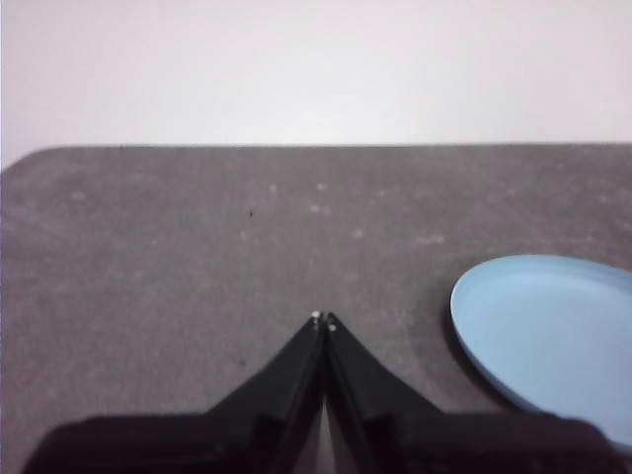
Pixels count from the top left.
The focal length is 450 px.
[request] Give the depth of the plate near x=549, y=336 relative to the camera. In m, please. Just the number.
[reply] 0.341
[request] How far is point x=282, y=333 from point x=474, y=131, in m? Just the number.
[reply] 0.627
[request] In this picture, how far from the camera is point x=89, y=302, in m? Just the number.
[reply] 0.362
